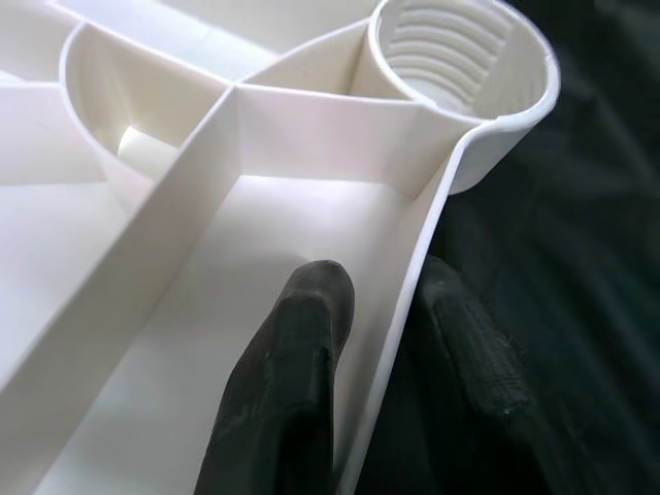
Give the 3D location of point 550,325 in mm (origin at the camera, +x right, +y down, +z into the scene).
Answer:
(68, 25, 132)

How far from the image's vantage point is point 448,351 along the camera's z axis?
63 millimetres

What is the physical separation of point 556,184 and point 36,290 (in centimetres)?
17.9

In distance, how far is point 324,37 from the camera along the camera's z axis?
12.4 centimetres

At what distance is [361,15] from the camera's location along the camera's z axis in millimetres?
143

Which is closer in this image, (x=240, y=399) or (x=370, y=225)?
(x=240, y=399)

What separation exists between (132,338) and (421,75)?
5.12 inches

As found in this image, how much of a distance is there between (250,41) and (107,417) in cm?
14.8

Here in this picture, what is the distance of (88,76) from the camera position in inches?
4.62

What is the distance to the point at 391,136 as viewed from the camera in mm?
118

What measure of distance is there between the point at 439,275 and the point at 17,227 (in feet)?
0.41

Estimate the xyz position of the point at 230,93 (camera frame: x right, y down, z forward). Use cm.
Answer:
(-2.9, -4.2, 11.3)

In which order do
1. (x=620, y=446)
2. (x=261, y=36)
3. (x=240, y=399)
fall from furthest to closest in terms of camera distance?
(x=261, y=36), (x=620, y=446), (x=240, y=399)

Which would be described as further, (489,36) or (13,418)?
(489,36)

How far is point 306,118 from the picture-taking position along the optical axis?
0.12m

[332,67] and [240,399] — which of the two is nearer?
[240,399]

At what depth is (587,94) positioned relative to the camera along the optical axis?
0.19 metres

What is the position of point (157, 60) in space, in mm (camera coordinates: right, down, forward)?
(-53, -55, 121)

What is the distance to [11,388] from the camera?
74 mm

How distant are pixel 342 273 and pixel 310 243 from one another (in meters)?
0.05

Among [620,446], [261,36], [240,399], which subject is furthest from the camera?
[261,36]

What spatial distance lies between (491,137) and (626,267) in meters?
0.08

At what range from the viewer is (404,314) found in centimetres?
7.1
